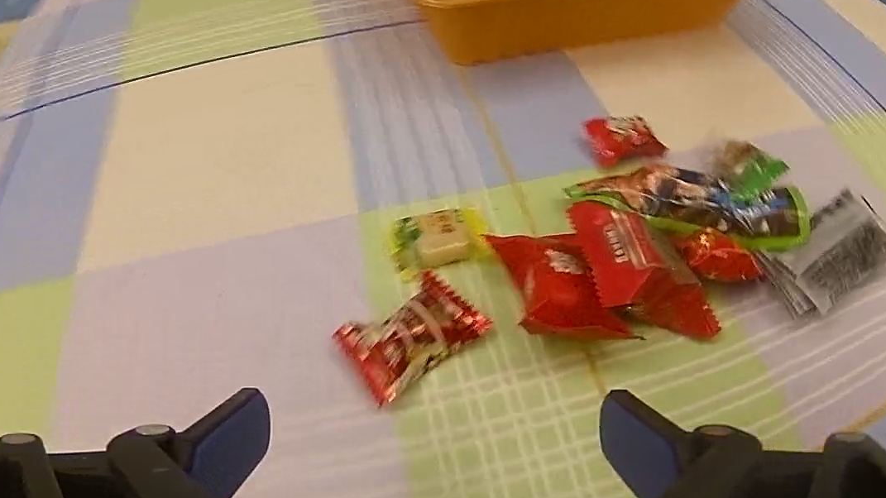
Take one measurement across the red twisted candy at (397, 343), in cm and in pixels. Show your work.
Actual span ≈ 5.1 cm
Endpoints: (356, 371), (464, 299)
Span in the image = √((464 − 356)² + (371 − 299)²) = 130 px
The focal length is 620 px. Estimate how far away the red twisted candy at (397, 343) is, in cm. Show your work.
Depth = focal length × actual span / span in the image = 620 × 5.1 / 130 = 24.3 cm
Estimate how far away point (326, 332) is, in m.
0.25
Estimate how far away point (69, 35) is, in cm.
43.5
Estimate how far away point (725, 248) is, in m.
0.24
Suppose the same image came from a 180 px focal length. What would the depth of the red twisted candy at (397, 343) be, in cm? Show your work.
Depth = focal length × actual span / span in the image = 180 × 5.1 / 130 = 7.1 cm
